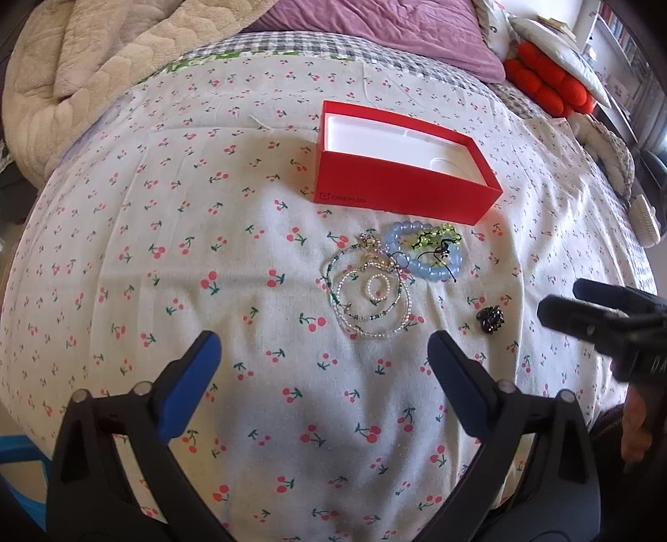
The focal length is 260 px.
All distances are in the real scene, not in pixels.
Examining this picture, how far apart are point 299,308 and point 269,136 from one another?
0.626 ft

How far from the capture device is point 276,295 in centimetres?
17.6

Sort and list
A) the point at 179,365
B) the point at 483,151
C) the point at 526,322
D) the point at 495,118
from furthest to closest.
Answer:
the point at 495,118 → the point at 483,151 → the point at 526,322 → the point at 179,365

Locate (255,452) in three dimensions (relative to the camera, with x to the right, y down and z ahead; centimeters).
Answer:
(-4.2, 11.7, 12.3)

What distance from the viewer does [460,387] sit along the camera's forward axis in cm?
7.4

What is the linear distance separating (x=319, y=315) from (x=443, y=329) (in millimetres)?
98

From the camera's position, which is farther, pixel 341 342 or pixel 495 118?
pixel 495 118

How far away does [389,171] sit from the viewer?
189 mm

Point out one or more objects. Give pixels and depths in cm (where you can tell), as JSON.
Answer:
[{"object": "beige blanket", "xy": [84, 62]}, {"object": "small pearl ring", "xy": [377, 287]}, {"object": "dark brooch", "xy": [491, 319], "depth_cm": 18.1}, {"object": "blue bead bracelet", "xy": [433, 271]}, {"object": "open red box", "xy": [399, 183], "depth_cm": 19.9}]

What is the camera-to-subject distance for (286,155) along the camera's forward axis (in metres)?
0.238

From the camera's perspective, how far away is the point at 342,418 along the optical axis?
14.1 centimetres

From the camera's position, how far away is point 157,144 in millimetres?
236

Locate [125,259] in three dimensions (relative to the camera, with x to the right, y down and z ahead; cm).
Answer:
(-17.0, -0.3, 17.4)

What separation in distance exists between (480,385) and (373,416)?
0.102 m

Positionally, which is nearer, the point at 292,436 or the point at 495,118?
the point at 292,436

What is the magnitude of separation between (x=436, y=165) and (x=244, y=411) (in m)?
0.267

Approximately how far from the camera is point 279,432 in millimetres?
131

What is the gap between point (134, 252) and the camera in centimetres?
17.7
